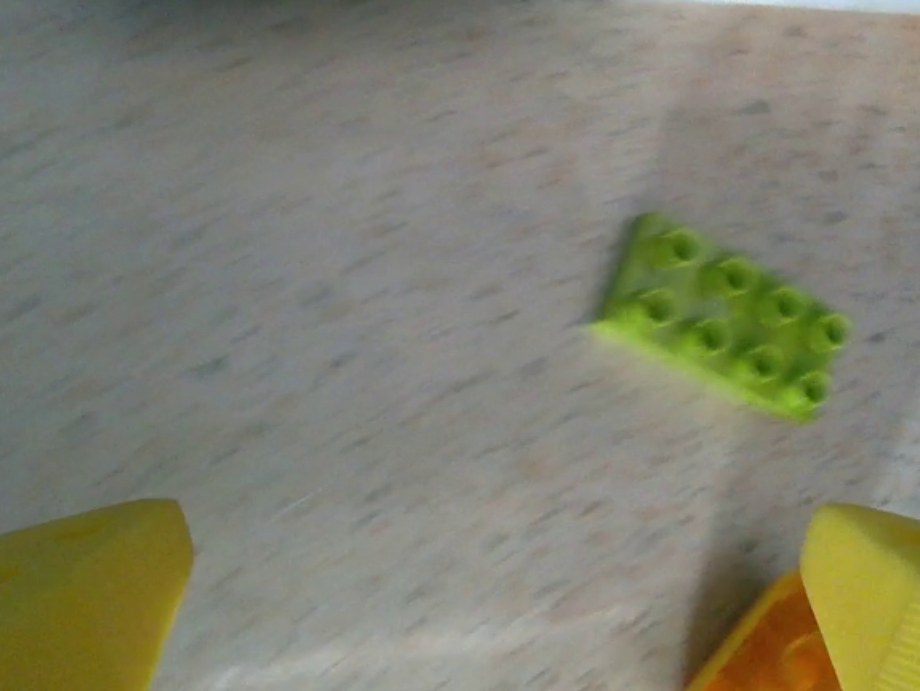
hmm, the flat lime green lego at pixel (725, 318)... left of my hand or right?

Right

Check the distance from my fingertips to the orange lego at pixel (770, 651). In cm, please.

Around 10.4 cm

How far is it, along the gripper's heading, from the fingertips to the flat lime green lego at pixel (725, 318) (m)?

Around 0.069 m

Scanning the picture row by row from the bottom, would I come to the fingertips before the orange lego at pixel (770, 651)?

No

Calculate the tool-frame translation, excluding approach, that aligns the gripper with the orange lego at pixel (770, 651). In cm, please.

Right 6.8 cm, then down 7.3 cm

